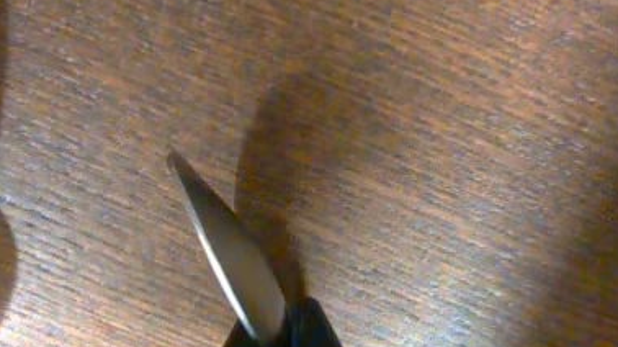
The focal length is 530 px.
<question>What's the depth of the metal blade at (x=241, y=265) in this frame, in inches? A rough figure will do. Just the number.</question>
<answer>4</answer>
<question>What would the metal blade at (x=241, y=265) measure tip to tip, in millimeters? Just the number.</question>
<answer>34</answer>
